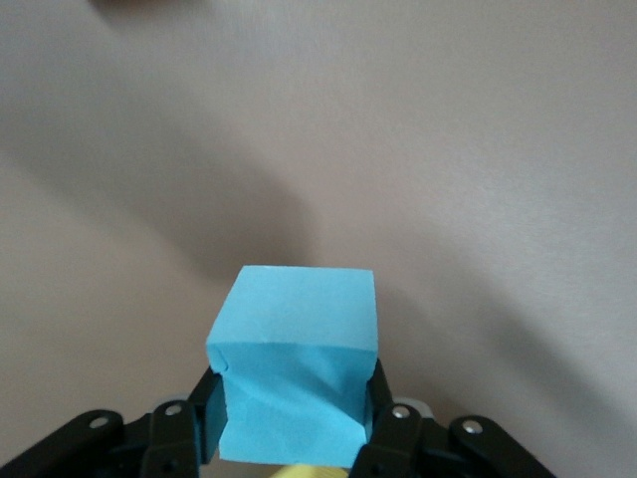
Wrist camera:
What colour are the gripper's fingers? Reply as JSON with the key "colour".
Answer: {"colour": "black"}
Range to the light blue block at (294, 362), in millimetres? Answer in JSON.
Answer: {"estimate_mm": 129}
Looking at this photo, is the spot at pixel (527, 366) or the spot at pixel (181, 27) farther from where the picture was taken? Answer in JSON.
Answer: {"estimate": "spot at pixel (527, 366)"}
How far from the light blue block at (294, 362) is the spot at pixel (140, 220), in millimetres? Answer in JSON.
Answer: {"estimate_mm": 182}
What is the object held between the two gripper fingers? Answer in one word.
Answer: Block
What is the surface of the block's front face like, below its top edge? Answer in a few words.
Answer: Creased and slightly dented
